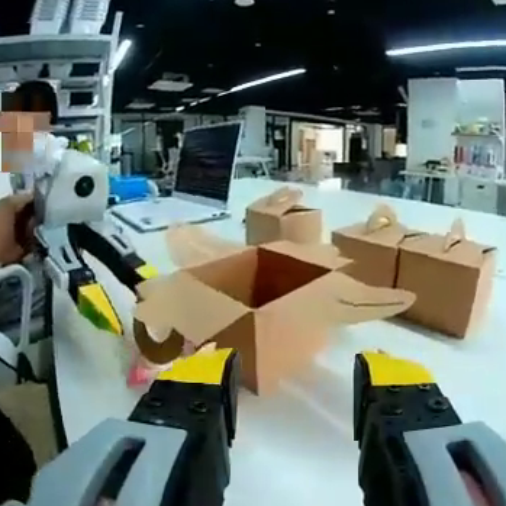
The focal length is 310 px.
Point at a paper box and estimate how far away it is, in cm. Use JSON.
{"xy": [277, 216], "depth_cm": 47.0}
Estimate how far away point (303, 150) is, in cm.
527.8
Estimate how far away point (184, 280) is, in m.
0.23
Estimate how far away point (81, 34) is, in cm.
152.2
